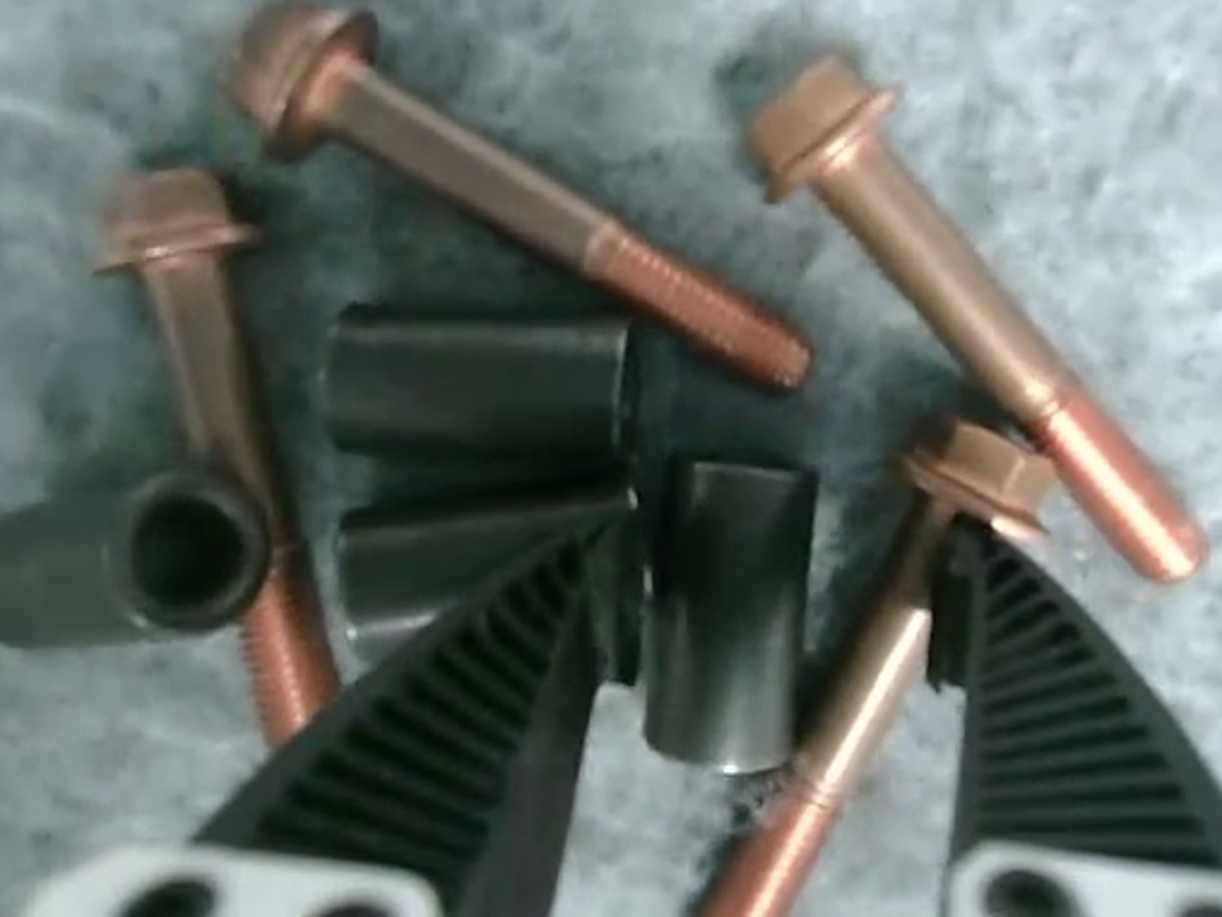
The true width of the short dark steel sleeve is 19 mm.
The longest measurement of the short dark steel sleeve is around 34 mm.
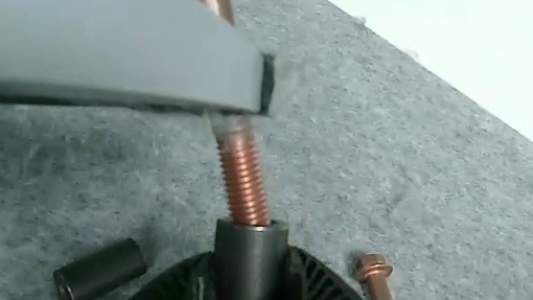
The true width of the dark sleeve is 17 mm.
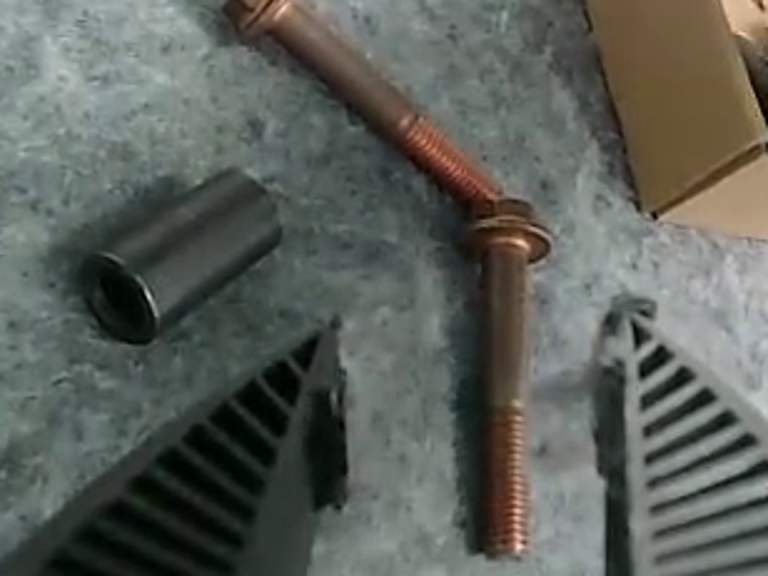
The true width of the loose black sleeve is 16 mm.
